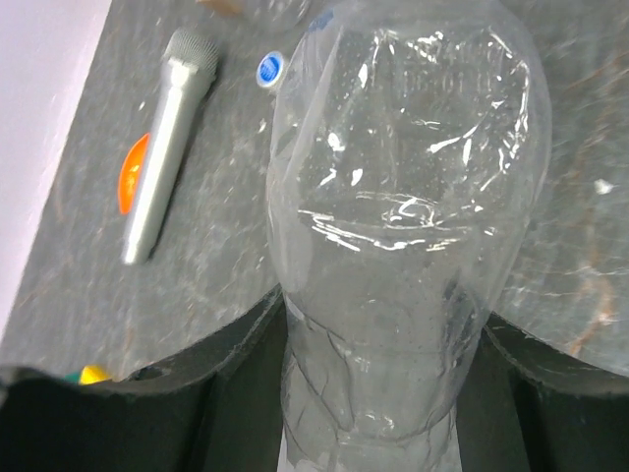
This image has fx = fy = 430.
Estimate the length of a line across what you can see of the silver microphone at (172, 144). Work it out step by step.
Physical size: about 22.6 cm
Endpoints: (147, 259), (196, 34)
Size in the image = sqrt((196 - 147)^2 + (259 - 34)^2) = 230 px
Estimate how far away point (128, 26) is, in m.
0.513
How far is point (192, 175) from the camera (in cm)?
42.2
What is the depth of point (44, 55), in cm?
53.7
